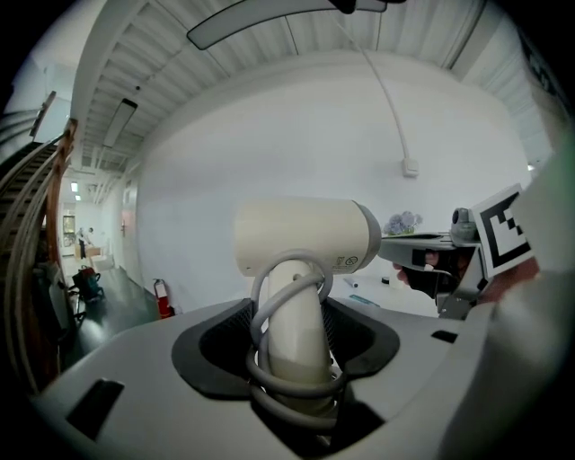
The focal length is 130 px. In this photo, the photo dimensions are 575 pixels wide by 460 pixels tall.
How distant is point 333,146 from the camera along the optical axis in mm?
651

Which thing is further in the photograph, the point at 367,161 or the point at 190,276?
the point at 190,276

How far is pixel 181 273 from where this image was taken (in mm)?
1050

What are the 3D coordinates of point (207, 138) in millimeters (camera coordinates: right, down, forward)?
(-672, -770, 913)

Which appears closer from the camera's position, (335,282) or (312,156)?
(335,282)

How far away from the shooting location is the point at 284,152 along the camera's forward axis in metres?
0.732

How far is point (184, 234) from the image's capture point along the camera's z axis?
3.288ft

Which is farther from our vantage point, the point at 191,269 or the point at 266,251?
the point at 191,269

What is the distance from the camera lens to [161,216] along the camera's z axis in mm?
1128

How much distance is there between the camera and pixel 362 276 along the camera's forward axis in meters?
0.628

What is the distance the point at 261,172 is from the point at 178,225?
0.915 metres

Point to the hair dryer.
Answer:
(305, 234)

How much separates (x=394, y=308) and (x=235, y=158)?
1134 millimetres

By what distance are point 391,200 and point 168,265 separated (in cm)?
190.7

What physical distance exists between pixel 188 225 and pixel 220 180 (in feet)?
1.586

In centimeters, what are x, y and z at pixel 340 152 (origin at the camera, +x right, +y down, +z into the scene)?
(28.3, -42.1, 64.4)

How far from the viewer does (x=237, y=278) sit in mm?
851

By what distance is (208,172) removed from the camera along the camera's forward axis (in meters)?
0.901
